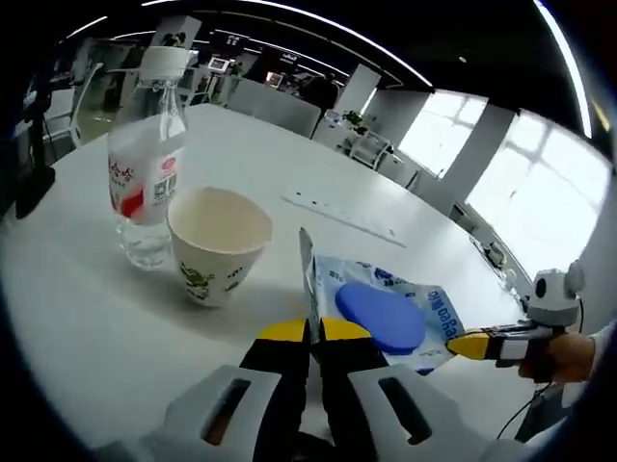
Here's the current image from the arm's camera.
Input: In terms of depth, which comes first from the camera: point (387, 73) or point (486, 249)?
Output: point (486, 249)
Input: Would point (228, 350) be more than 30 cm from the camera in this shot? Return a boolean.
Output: False
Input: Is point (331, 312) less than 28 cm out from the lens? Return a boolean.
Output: True
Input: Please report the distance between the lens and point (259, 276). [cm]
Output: 19.9
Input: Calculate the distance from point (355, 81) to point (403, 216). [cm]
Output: 537.0
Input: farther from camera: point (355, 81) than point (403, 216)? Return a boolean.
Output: True
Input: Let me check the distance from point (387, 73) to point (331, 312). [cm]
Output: 581.7
